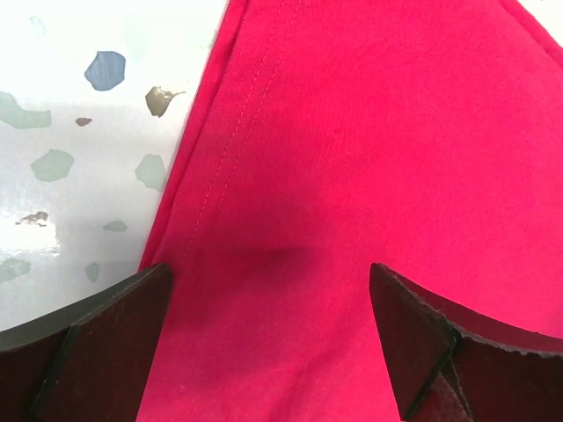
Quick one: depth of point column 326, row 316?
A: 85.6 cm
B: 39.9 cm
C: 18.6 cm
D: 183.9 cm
C
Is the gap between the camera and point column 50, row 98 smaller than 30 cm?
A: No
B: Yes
B
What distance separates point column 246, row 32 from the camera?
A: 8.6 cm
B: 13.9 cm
B
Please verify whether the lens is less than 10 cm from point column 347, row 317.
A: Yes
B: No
B
